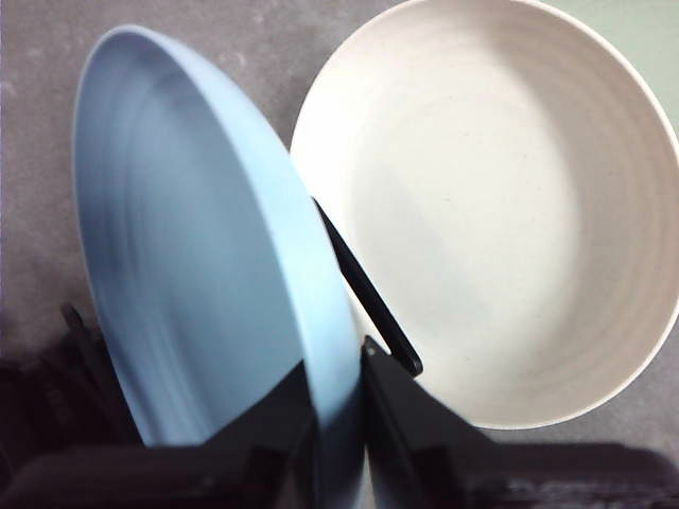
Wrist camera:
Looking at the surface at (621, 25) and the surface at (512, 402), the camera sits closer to the surface at (512, 402).
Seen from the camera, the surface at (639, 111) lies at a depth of 17 centimetres.
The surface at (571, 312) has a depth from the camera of 21 centimetres.
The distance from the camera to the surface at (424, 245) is 26 centimetres.
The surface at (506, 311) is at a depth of 23 centimetres.
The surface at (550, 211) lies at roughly 21 centimetres from the camera.
